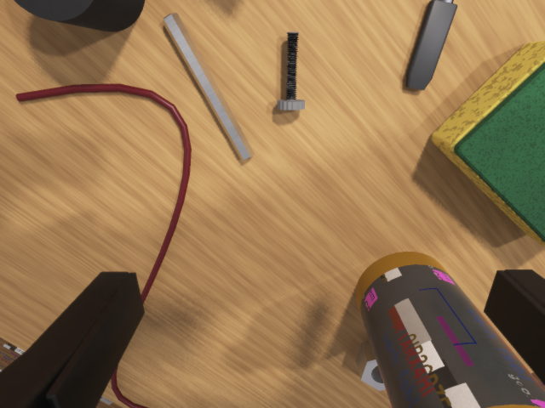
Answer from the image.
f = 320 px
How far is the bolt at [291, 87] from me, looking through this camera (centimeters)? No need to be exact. 16
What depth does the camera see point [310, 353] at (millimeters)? 245
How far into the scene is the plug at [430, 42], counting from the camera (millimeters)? 156
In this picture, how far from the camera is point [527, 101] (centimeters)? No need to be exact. 14
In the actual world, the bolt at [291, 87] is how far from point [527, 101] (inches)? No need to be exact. 4
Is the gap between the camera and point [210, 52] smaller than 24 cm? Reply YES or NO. YES
